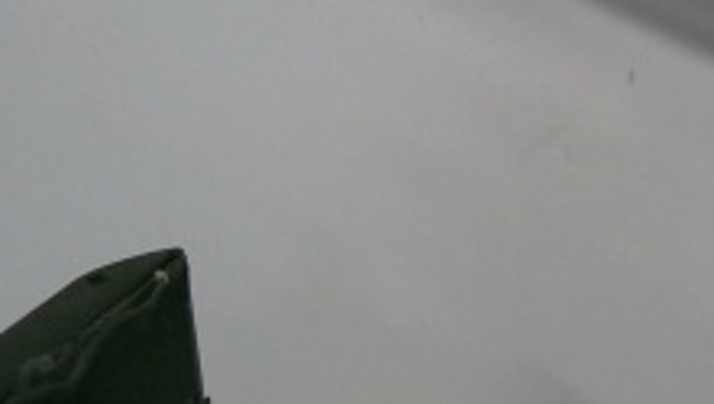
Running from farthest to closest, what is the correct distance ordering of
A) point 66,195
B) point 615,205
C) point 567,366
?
1. point 66,195
2. point 615,205
3. point 567,366

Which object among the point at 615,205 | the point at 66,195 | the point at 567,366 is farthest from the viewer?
the point at 66,195

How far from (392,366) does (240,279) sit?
43 mm

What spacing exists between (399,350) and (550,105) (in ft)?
0.26

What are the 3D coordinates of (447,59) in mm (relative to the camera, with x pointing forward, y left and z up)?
(201, -26, 41)

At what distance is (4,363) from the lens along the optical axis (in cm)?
6.9

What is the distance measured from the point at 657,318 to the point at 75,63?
176mm

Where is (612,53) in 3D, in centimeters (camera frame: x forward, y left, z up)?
(19.3, -7.3, 4.3)

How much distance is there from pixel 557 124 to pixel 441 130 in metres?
0.03

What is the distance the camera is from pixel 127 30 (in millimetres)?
226

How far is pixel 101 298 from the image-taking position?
80 mm

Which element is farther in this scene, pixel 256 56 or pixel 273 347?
pixel 256 56

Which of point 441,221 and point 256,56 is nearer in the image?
point 441,221

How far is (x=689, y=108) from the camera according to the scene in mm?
178

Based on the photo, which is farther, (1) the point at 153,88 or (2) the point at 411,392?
(1) the point at 153,88

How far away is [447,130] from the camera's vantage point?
186mm

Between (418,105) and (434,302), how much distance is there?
0.197 ft

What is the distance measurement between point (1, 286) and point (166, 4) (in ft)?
0.32

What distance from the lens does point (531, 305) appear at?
15.4cm

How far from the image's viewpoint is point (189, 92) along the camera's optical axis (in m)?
0.21

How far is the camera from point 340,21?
21.6cm

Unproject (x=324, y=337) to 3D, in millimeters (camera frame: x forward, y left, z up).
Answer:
(159, 7, -30)

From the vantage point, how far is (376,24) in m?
0.21
